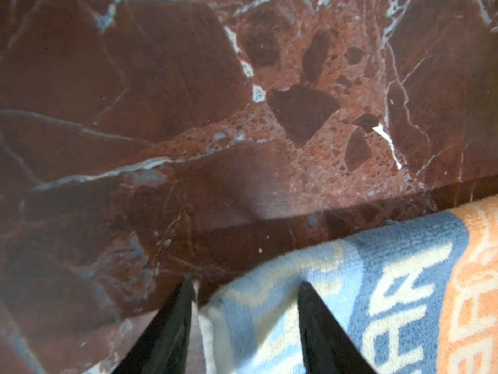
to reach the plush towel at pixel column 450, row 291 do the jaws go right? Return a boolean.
True
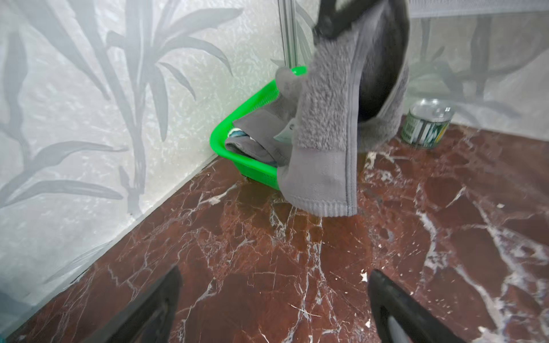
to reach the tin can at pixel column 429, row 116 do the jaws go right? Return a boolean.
True
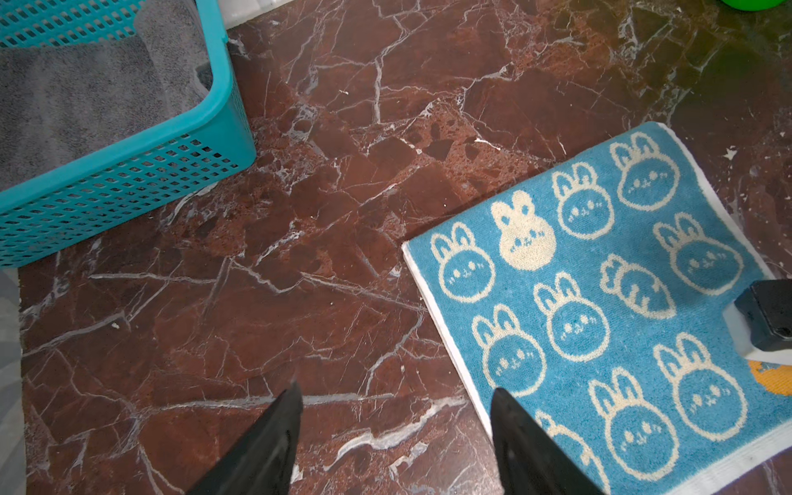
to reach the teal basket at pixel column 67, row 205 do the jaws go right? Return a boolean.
False
